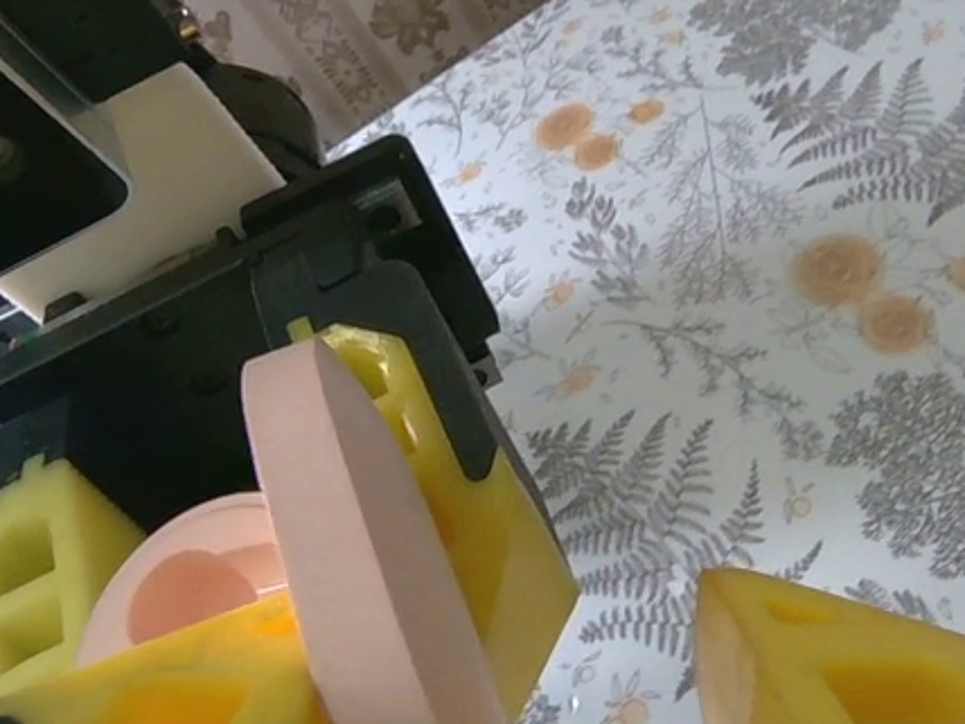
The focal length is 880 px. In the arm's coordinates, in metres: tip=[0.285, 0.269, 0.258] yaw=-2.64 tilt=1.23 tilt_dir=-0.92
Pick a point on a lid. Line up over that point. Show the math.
Lid: pixel (366, 574)
Spot straight below the gripper: below the picture
Gap right in the picture ≈ -0.004 m
Gap up in the picture ≈ -0.006 m, ignoring height (the point only appears above the landing spot because of the viewpoint)
Picture right, in the arm's axes = (cos(yaw), sin(yaw)) = (cos(-2.64), sin(-2.64)) = (-0.877, -0.481)
Picture up, in the arm's axes = (-sin(yaw), cos(yaw)) = (0.481, -0.877)
Move = gap right × picture right + gap up × picture up = -0.004 × (-0.877, -0.481) + (-0.006) × (0.481, -0.877) = (0.001, 0.007) m
New position = tip + move = (0.285, 0.269) + (0.001, 0.007) = (0.286, 0.276) m
Length of the move = √(0.001² + 0.007²) = 0.007 m
Lined up before moving (within 0.02 m)? 0.007 < 0.02, so yes
